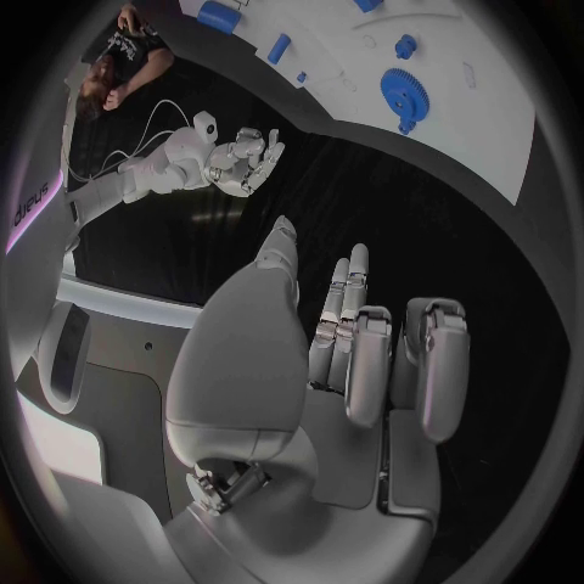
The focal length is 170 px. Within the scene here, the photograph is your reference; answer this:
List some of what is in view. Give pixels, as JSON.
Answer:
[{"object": "gear", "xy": [402, 91]}]

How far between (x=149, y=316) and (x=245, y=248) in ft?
3.59

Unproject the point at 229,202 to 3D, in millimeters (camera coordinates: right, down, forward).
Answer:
(-522, -585, 1203)

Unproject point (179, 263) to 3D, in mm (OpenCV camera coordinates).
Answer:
(-1021, -205, 1252)

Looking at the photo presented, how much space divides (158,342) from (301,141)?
6.245ft

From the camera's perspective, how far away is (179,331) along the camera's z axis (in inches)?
53.45

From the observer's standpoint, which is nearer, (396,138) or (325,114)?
(396,138)

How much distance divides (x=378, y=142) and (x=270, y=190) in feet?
3.92

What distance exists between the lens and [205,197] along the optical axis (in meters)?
1.08

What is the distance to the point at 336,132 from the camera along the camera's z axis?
1.280 ft

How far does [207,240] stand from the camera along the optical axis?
1.28m

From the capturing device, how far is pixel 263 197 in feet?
4.34

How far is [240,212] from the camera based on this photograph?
1295 mm

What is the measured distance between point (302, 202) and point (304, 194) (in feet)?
0.17

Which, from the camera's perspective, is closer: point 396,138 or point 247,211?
point 396,138

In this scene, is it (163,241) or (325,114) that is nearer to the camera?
(325,114)

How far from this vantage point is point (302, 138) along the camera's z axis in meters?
1.11

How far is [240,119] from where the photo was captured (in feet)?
2.49
